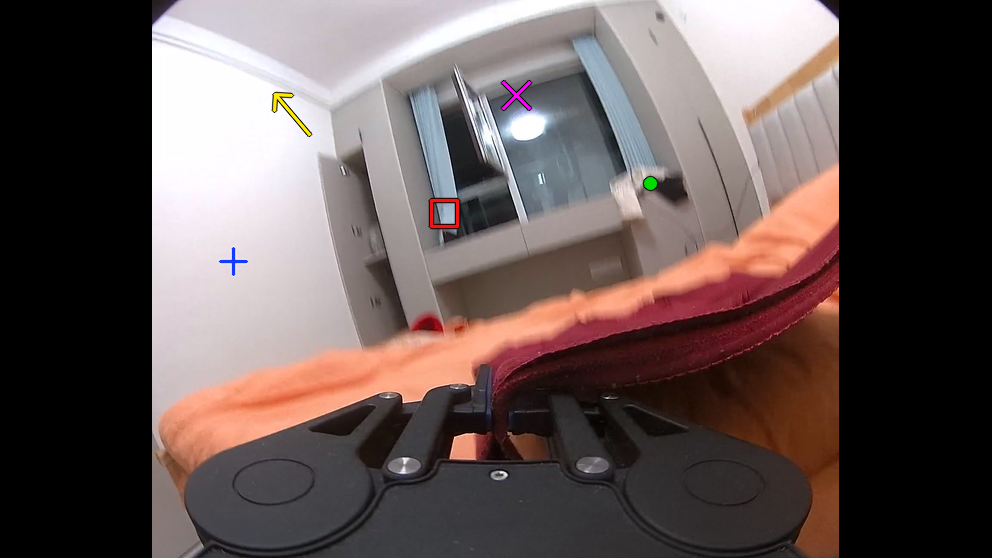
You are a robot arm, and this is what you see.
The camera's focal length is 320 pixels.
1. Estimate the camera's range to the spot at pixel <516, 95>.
2.69 m
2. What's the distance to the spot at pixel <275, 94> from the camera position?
1.58 m
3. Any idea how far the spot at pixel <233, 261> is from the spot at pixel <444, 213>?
1.60 m
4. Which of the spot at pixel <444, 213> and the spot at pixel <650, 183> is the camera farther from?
the spot at pixel <444, 213>
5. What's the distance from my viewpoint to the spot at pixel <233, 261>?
1.25 m
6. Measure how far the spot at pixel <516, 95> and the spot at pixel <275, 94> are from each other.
2.17 m
